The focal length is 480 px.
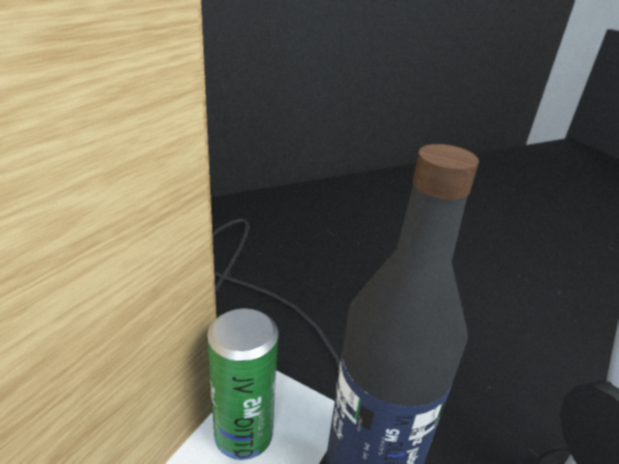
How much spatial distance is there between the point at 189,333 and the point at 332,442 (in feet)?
0.45

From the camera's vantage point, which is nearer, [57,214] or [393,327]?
[57,214]

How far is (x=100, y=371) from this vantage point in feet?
0.97

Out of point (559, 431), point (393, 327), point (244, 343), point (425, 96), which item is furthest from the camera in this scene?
point (425, 96)

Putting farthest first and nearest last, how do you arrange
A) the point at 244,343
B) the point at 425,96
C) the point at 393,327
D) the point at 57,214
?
the point at 425,96
the point at 244,343
the point at 393,327
the point at 57,214

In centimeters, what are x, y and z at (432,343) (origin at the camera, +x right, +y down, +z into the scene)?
(7.1, 6.4, 27.4)

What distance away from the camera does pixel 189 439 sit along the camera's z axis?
16.83 inches

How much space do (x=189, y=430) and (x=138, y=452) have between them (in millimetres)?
64

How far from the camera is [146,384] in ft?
1.13

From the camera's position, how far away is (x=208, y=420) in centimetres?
44.5

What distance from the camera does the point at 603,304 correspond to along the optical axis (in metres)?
0.63

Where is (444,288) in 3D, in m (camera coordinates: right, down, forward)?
(0.076, 0.032, 0.270)

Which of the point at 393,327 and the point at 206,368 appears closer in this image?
the point at 393,327

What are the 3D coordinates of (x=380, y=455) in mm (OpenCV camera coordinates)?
(48, 153, 326)

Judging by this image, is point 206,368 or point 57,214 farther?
point 206,368

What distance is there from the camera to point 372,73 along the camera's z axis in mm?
957

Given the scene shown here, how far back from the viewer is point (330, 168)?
1.03 meters

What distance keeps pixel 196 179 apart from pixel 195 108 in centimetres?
4.7

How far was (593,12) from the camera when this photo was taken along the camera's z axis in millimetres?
2222

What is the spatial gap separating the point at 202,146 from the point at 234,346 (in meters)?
0.14

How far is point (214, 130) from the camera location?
0.87 meters

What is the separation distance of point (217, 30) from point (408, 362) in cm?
67.8

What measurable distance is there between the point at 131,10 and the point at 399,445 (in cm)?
30.2
